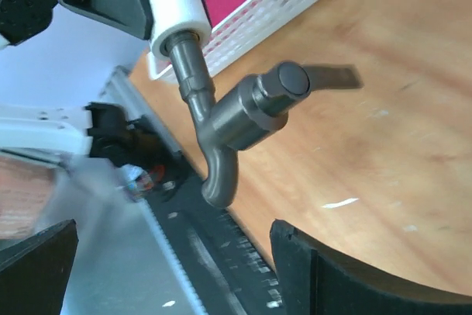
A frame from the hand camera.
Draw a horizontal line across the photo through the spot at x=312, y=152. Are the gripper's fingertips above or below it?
below
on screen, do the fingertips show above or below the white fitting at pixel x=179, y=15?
below
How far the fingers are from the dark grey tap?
approx. 6.0 cm
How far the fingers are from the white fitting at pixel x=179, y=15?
approx. 11.7 cm
